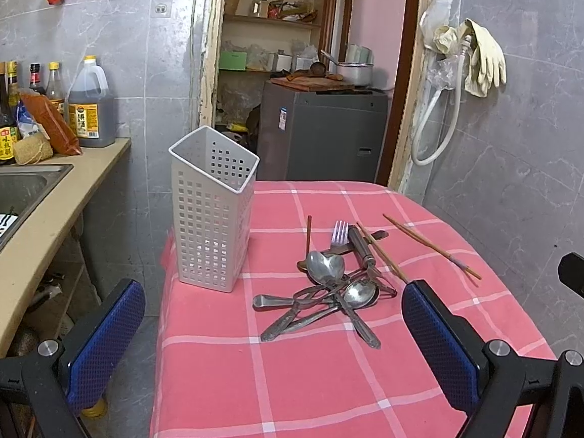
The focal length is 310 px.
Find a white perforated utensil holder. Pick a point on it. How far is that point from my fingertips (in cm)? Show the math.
Where the fingertips would meet: at (273, 274), depth ~ 13.1 cm
White perforated utensil holder: at (212, 207), depth ~ 30.6 cm
Forward = object depth - fingertip depth = 30.6 - 13.1 = 17.5 cm
Right of the fingertips ~ -6.1 cm
Down from the fingertips ~ -2.0 cm
Straight-line distance = sqrt(forward**2 + right**2 + down**2) = sqrt(17.5**2 + (-6.1)**2 + (-2.0)**2) = 18.6 cm
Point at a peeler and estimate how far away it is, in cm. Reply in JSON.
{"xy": [361, 248], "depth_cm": 43.8}
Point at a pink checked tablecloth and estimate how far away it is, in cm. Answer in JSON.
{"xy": [304, 397], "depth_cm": 22.7}
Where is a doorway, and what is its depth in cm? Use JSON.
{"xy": [315, 43], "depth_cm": 204.4}
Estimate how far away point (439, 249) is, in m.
0.443
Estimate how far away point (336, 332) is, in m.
0.305
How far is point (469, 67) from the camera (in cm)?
75.7
